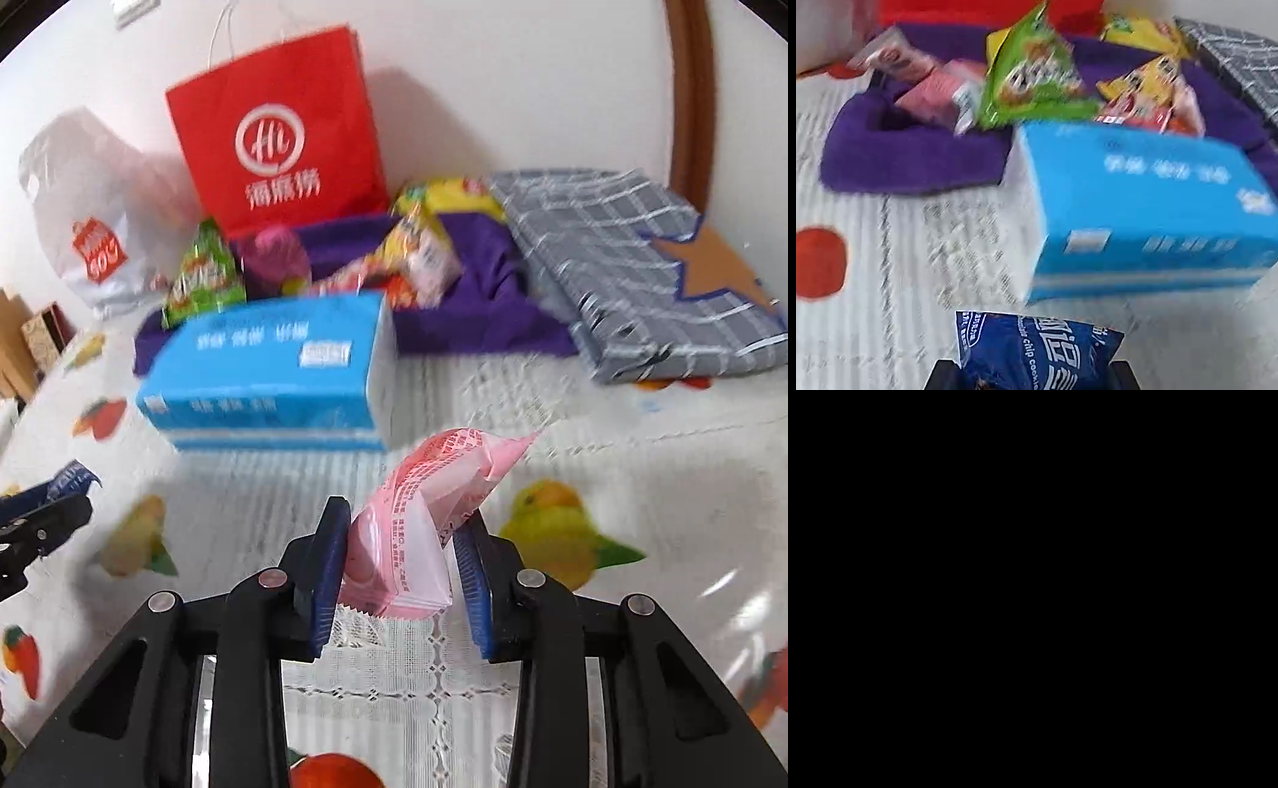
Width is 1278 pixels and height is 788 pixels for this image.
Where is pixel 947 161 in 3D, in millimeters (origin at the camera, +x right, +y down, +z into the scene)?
(-52, -21, 240)

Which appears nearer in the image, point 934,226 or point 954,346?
point 954,346

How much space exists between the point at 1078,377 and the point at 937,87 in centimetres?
21.5

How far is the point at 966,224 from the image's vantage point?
9.37 inches

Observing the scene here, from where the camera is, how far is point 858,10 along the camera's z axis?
375mm

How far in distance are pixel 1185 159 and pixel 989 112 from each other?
0.111 meters

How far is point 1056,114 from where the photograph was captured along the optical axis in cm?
23.4

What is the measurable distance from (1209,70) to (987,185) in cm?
32.8

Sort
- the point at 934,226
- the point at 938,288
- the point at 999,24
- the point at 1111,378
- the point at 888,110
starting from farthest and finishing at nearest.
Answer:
1. the point at 999,24
2. the point at 888,110
3. the point at 934,226
4. the point at 938,288
5. the point at 1111,378

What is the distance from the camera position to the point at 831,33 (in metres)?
0.348

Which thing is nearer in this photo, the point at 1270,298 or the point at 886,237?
the point at 886,237

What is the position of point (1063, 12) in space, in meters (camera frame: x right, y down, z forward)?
(0.027, -0.191, 0.402)

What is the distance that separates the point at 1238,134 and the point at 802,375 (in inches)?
15.04

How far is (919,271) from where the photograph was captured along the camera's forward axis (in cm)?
20.8

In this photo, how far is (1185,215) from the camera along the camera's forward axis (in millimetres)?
194

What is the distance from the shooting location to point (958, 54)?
1.290 feet

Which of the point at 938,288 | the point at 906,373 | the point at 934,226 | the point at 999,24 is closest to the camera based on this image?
the point at 906,373

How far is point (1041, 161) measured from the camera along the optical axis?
200 millimetres

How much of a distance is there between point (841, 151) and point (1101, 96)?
24.4 centimetres

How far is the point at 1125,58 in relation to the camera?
433 mm

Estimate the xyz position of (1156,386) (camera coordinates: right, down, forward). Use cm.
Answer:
(6.0, 9.2, 18.3)

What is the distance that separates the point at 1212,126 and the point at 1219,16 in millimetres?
305

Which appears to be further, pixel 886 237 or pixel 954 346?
pixel 886 237
